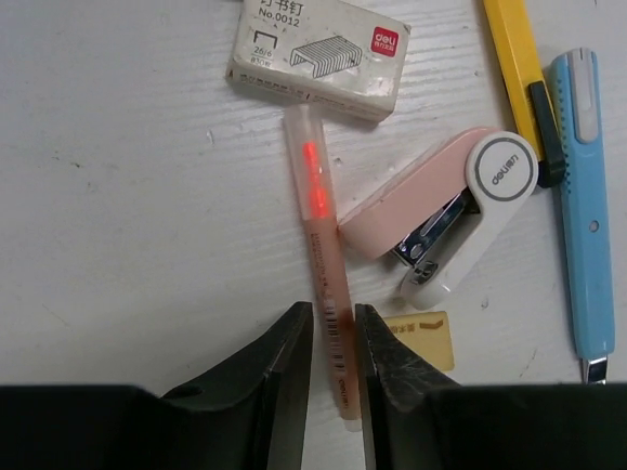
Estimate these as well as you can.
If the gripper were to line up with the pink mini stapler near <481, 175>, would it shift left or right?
right
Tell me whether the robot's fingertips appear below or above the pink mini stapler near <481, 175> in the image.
Below.
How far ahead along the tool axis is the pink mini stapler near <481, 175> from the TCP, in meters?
Approx. 0.028 meters.
